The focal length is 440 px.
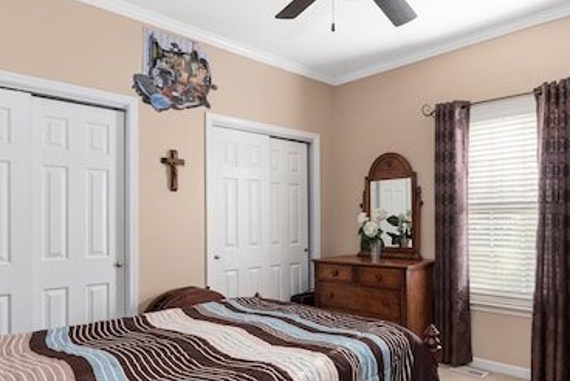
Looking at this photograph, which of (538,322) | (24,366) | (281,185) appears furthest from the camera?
(281,185)

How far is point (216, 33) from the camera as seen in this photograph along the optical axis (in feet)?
12.3

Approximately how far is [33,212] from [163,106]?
1.15 m

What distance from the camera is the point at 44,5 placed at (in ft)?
9.96

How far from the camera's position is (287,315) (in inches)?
88.7

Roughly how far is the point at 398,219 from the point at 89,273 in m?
2.48

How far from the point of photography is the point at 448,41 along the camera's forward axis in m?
3.67

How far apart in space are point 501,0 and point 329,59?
5.41 feet

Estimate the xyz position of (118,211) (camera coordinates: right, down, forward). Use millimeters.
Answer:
(-1165, 160, 3336)

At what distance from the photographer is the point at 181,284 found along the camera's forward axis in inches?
139

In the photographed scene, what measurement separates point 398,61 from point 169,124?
2128 millimetres

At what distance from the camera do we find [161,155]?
11.4ft

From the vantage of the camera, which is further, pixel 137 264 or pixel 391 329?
pixel 137 264

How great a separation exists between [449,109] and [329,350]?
2.61 meters

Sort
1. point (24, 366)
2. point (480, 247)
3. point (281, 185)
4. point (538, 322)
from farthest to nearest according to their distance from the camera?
point (281, 185) → point (480, 247) → point (538, 322) → point (24, 366)

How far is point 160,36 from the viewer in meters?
3.51

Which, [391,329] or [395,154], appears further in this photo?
[395,154]

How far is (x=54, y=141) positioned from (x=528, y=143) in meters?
3.33

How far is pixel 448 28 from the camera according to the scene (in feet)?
11.3

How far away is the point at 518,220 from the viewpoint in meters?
3.22

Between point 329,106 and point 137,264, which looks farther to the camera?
point 329,106

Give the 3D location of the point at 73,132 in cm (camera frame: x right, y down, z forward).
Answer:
(-138, -38, 318)

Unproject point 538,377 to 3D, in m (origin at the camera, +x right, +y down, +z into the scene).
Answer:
(1.81, 1.34, 2.89)
